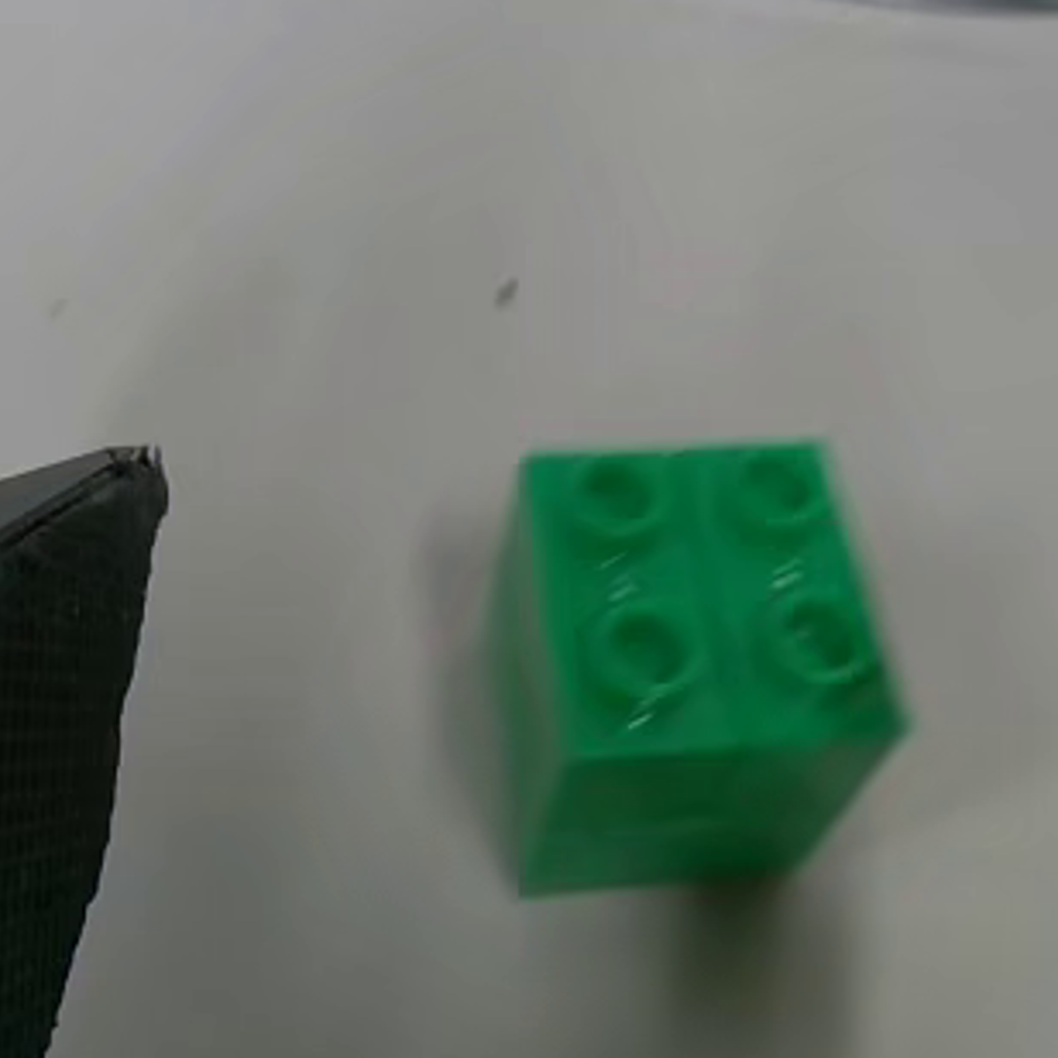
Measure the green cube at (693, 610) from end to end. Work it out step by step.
Real span ~ 4.4 cm
Edge pixels: (683, 446), (711, 878)
Apparent span = sqrt((711 - 683)**2 + (878 - 446)**2) = 433 px
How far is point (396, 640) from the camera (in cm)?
15.1
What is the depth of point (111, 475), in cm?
9.5
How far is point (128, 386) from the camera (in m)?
0.17
